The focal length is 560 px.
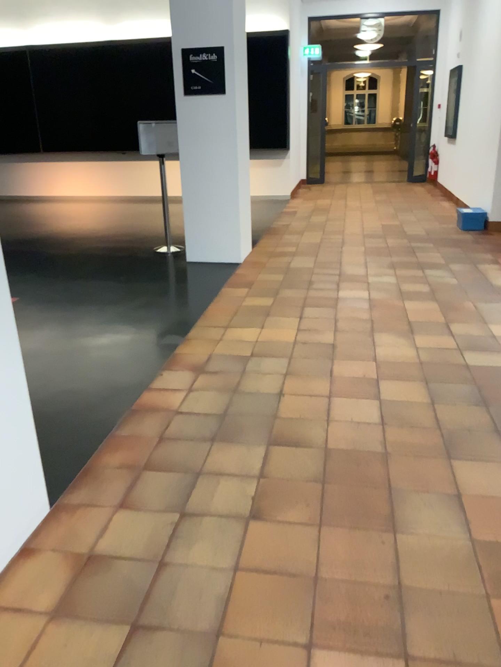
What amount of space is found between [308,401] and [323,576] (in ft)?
3.86

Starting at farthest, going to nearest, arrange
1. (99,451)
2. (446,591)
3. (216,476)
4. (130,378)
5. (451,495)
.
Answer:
(130,378)
(99,451)
(216,476)
(451,495)
(446,591)

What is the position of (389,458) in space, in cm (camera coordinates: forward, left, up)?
(233, -58, -56)

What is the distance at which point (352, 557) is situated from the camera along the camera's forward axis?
1.80 meters

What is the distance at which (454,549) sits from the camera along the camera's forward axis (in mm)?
1830

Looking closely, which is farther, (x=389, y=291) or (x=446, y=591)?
(x=389, y=291)

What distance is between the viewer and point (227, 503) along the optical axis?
2.09 m

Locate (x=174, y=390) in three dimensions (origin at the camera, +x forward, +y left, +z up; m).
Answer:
(2.98, 0.40, -0.35)

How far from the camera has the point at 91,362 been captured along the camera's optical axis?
3365 mm

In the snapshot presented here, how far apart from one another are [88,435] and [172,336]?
127 centimetres

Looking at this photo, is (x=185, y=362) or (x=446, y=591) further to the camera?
(x=185, y=362)

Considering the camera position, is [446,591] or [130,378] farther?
[130,378]

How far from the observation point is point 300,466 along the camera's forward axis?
7.55ft

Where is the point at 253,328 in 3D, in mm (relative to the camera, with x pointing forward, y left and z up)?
(3855, -26, -15)

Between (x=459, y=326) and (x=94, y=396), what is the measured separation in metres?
2.44

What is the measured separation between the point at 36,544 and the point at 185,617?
620 mm

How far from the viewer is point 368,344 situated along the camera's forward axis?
354 centimetres

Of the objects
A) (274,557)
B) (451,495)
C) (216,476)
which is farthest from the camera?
(216,476)

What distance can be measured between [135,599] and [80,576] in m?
0.21

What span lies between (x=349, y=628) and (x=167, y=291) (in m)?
3.54

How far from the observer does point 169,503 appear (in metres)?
2.10

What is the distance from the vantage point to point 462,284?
4723 millimetres

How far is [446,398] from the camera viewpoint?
283 centimetres
